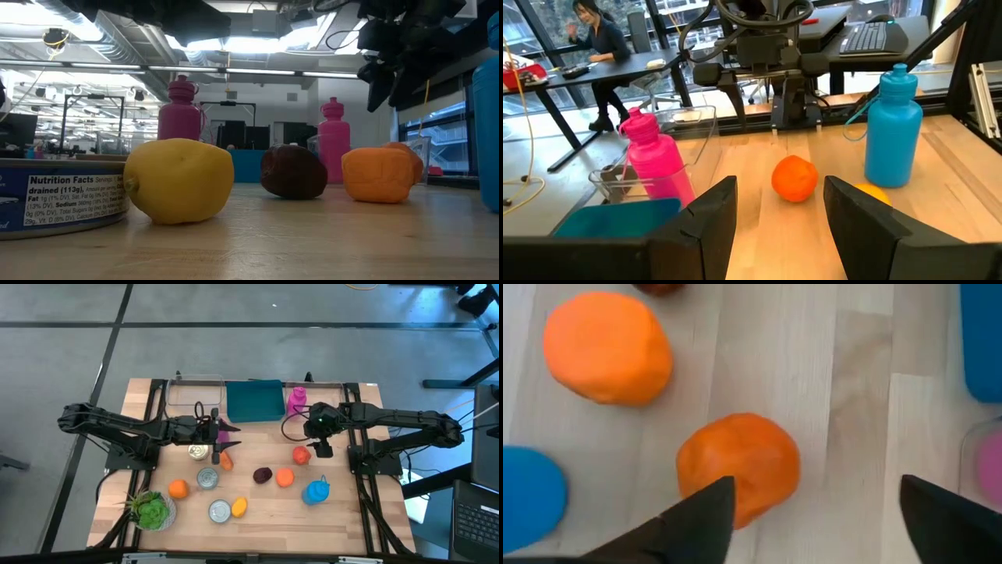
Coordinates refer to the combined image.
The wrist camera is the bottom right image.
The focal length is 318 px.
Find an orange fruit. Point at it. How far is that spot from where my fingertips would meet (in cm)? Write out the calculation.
Where the fingertips would meet: pixel (821, 487), depth ≈ 10.9 cm
Orange fruit: pixel (740, 467), depth ≈ 17.3 cm
Ahead = object depth − fingertip depth = 17.3 − 10.9 = 6.4 cm
Right of the fingertips ≈ -3.8 cm
Down from the fingertips ≈ 0.0 cm
Total distance = √(ahead² + right² + down²) = √(6.4² + (-3.8)² + 0.0²) = 7.4 cm
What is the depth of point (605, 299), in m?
0.19
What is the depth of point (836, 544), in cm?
23.8
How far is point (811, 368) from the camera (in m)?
0.25
